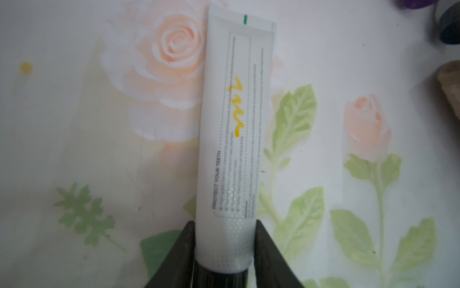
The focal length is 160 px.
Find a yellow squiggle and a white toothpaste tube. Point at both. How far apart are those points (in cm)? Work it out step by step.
Yellow squiggle: at (235, 101), depth ≈ 9.7 cm
White toothpaste tube: at (240, 34), depth ≈ 10.6 cm
Gap in the image plane ≈ 4.4 cm
Depth gap = 10.6 − 9.7 = 0.9 cm
Distance = √(gap in the image plane² + depth gap²) = √(4.4² + 0.9²) = 4.5 cm
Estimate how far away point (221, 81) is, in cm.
9.8
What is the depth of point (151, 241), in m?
0.091
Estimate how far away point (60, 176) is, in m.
0.087
